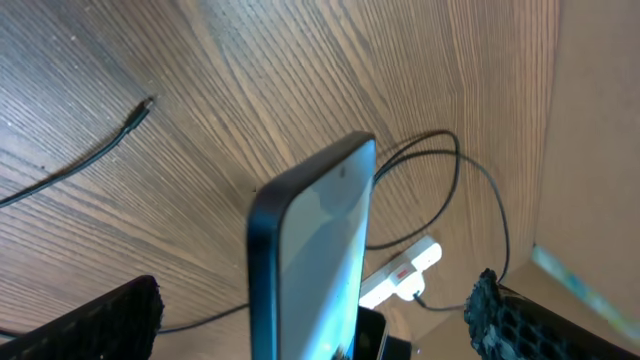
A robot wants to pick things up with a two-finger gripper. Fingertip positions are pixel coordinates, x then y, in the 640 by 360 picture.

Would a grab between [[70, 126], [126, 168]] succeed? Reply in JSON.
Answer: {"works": true}

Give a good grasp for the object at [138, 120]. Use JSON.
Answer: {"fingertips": [[91, 132], [122, 153]]}

